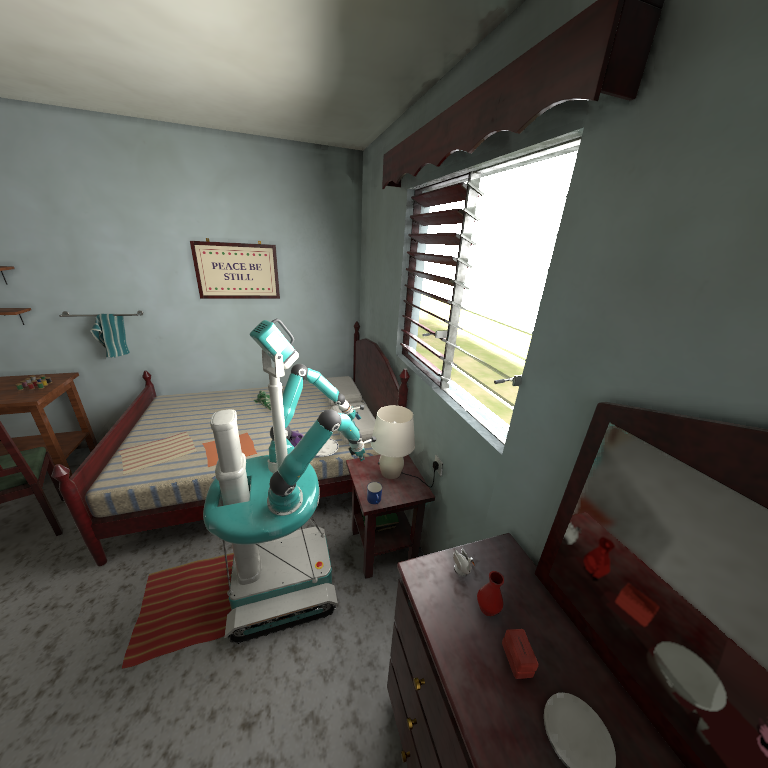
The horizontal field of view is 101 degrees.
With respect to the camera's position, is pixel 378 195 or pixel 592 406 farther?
pixel 378 195

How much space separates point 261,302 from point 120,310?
110.0 centimetres

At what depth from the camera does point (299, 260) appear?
2869mm

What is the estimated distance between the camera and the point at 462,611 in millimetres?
961

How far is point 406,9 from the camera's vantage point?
1.037 meters

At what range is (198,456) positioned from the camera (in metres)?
2.122

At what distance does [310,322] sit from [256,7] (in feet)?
7.162

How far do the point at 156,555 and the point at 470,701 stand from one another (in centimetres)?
210.2

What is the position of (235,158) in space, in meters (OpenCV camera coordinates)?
(-1.150, -1.746, 2.441)

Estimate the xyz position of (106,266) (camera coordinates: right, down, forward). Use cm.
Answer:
(-216.9, -91.8, 246.3)

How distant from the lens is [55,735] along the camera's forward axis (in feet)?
4.209

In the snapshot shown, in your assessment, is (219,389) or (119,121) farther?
(219,389)

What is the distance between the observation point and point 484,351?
655.9 cm

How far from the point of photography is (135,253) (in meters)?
2.486

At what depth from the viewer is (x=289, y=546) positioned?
1.878m

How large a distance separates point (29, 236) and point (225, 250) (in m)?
1.274

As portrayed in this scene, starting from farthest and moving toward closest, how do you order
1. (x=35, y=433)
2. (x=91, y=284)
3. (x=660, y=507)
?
(x=35, y=433), (x=91, y=284), (x=660, y=507)

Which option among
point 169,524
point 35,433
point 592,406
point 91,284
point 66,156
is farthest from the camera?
point 35,433

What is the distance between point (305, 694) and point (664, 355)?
1.922 meters

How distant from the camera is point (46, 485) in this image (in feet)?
8.215

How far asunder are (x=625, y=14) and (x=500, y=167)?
62.9cm

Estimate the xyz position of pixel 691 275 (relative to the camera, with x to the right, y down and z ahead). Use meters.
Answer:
(0.624, -0.220, 0.640)
